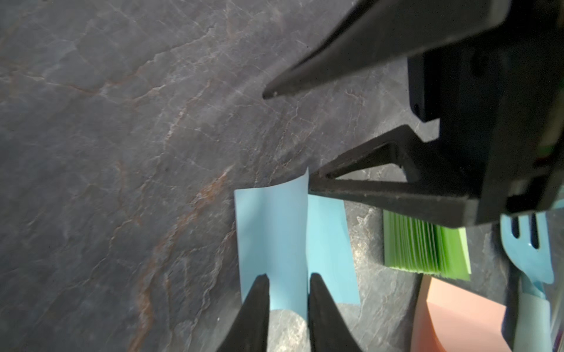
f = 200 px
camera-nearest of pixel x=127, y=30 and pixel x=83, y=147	pixel x=83, y=147
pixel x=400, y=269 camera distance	15.5 centimetres
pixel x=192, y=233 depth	13.5 centimetres
